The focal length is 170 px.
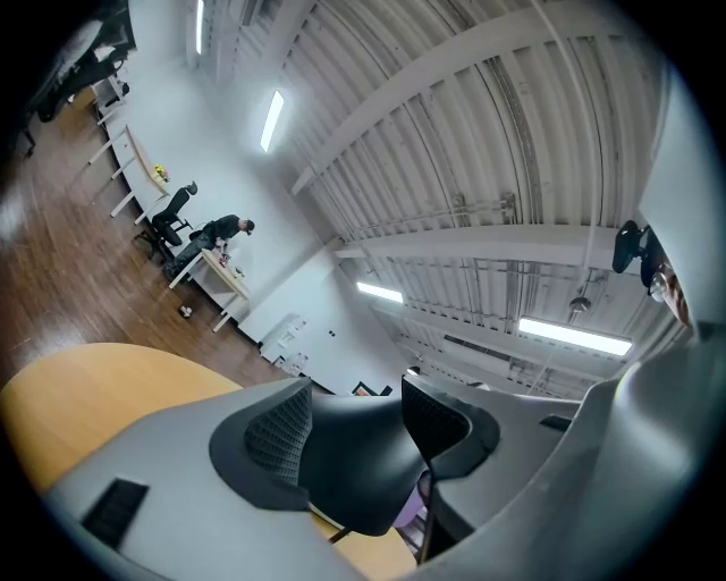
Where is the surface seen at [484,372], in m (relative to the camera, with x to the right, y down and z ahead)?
(2.860, 1.969, 3.202)

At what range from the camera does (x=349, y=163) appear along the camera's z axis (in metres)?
2.14

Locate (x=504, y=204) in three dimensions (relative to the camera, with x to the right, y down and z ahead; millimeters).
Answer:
(1358, -787, 1247)

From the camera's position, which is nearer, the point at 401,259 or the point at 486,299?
the point at 486,299

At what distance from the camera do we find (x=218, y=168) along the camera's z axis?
221.8 cm

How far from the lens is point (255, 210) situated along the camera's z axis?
2.83 meters

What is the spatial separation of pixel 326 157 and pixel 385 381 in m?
6.27

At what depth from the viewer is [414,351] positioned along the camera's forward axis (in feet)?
15.35

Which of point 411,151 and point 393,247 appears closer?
point 411,151

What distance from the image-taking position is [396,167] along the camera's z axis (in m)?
1.76

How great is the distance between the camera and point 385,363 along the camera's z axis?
211.53 inches

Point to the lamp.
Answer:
(339, 465)

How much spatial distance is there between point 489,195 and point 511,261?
2.573 feet

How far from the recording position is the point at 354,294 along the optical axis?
4415 mm

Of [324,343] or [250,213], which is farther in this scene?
[324,343]

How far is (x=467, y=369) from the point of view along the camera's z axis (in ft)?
11.45

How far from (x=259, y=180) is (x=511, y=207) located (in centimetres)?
393.5

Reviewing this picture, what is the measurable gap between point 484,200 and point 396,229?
136.1 centimetres
